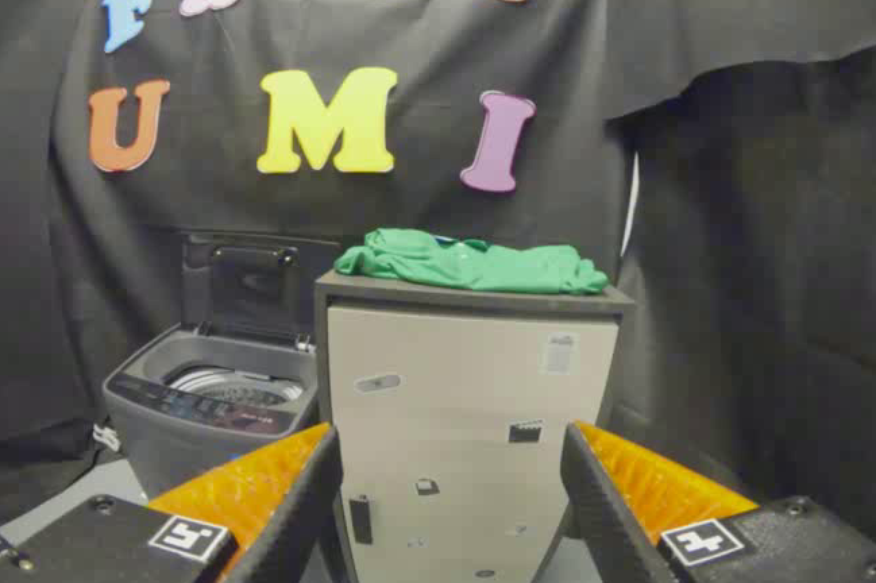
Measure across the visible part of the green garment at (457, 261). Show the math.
Actual span ≈ 34.1 cm
Endpoints: (346, 250), (608, 277)
Span in pixels = √((608 - 346)² + (277 - 250)²) = 263 px
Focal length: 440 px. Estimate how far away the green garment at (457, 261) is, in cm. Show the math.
Depth = focal length × actual span / span in pixels = 440 × 34.1 / 263 = 57.0 cm
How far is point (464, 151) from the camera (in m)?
1.079
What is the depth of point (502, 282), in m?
0.529
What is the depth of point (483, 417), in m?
0.545
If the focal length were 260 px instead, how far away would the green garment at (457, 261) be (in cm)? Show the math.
Depth = focal length × actual span / span in pixels = 260 × 34.1 / 263 = 33.7 cm
